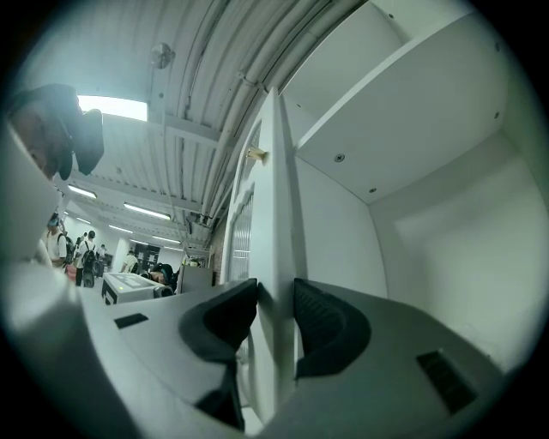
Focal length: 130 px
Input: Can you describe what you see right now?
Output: My two dark gripper fingers are closing around the edge of a white upright panel beside open white shelving, with people and ceiling lights in a large room to the left.
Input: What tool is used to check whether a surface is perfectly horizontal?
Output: A spirit level
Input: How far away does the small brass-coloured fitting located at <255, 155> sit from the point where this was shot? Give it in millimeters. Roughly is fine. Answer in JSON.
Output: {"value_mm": 146}
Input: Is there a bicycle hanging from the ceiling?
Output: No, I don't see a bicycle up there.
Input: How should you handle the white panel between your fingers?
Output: I should grip its edge gently but firmly and move it slowly so I don't scratch it or knock the shelving.
